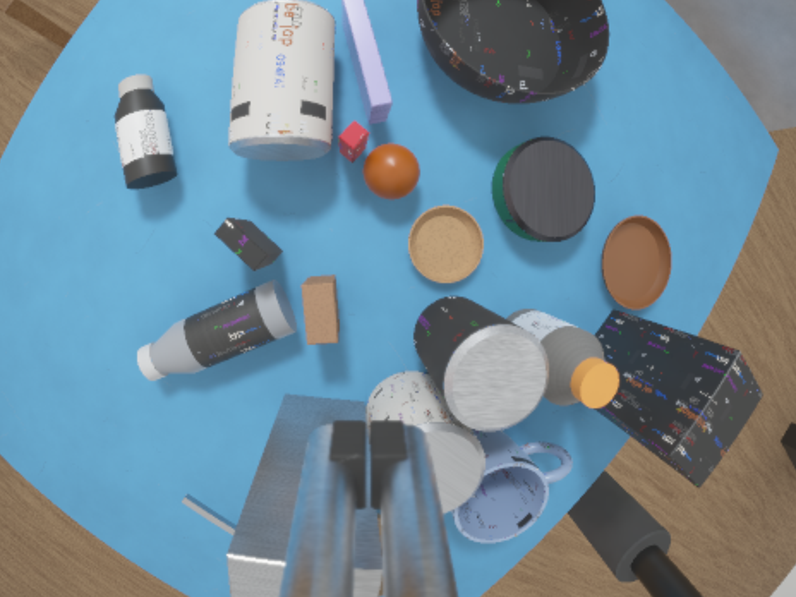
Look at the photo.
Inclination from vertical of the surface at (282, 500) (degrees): 0
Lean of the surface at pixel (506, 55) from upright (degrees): 90
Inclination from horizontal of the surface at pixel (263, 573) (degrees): 0
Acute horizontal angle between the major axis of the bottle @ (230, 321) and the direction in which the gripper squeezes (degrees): 22
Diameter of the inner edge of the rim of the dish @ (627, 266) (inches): 3.3
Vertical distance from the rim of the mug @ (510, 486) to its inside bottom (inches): 3.0
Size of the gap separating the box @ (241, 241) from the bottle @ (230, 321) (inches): 0.4
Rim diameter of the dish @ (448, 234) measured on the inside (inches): 2.3
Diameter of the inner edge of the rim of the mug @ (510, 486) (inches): 2.8
